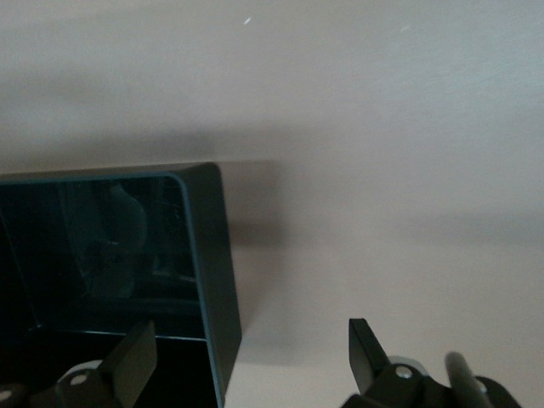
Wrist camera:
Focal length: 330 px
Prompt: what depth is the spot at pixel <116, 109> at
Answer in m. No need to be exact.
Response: 0.35 m

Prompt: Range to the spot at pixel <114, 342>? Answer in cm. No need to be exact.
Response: 40 cm

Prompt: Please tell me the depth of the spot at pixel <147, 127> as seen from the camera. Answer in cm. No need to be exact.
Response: 35 cm

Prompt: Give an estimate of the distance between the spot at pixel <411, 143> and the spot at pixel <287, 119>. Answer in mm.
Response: 119 mm

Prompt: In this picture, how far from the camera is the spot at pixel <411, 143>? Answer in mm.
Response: 304 mm

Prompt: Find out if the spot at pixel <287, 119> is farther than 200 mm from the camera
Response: yes

